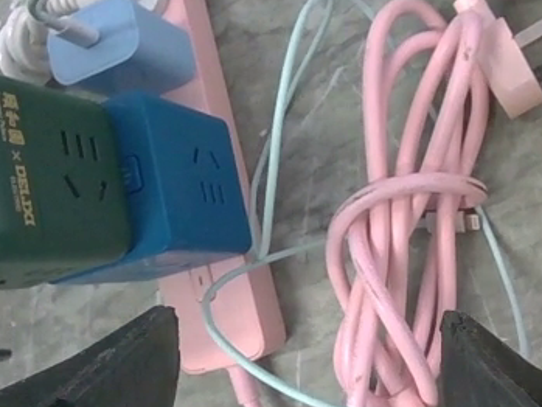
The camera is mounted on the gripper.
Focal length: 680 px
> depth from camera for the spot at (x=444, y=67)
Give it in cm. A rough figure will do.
Looks like 26 cm.
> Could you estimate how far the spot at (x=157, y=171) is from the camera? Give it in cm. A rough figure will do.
23 cm or so.
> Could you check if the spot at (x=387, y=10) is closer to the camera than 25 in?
yes
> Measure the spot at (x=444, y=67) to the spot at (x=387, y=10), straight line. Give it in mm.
Close to 31 mm.
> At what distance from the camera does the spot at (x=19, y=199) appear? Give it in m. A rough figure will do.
Roughly 0.19 m.
